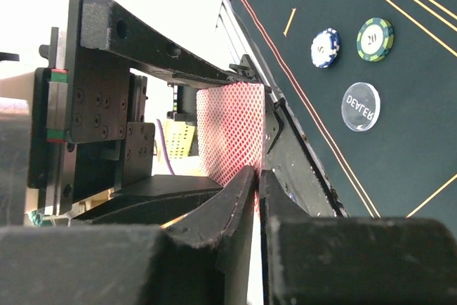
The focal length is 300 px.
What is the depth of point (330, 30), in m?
0.348
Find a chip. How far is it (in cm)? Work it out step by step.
Location: (376, 32)
Edge pixels: (375, 17), (375, 61)
Apparent size = 61 - 17 = 44 px
True size: about 4.1 cm
Distance = focal length * true size / apparent size = 300 * 4.1 / 44 = 28.0 cm
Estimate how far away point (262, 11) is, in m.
0.515
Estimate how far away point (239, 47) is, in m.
0.610
